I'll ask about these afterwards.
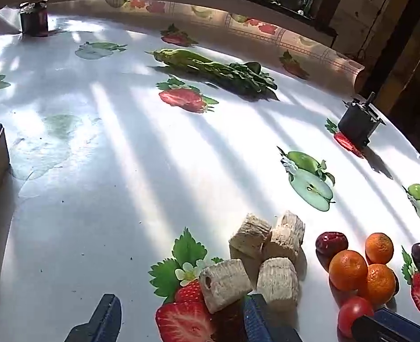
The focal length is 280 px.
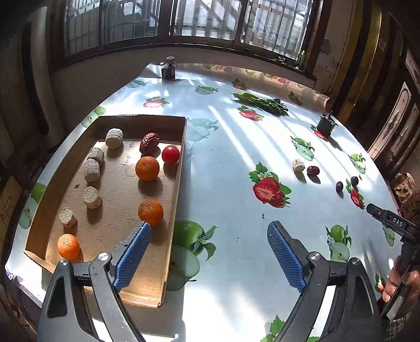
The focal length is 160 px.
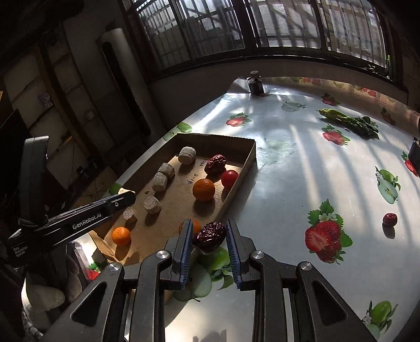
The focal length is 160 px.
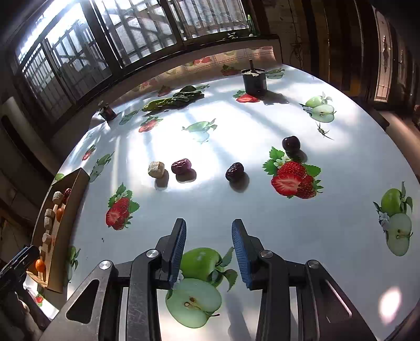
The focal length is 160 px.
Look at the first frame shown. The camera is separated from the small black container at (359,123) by 40.5 cm.
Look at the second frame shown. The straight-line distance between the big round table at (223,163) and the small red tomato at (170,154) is 9.3 cm.
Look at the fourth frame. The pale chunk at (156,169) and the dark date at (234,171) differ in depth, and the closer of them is the dark date.
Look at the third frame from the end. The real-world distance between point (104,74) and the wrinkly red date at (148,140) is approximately 145.1 cm.
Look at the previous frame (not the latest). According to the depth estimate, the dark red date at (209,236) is 10.9 cm from the camera.
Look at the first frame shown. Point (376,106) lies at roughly 124.4 cm from the camera.
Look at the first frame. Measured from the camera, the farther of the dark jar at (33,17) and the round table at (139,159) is the dark jar.
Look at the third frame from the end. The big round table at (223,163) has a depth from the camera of 28.1 cm.
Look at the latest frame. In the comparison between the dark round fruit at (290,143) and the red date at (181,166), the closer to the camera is the dark round fruit.
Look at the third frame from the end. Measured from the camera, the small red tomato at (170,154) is 24.2 cm away.
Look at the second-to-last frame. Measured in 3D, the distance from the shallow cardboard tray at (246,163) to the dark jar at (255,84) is 46.6 cm.
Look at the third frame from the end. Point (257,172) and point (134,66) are 139.4 cm apart.
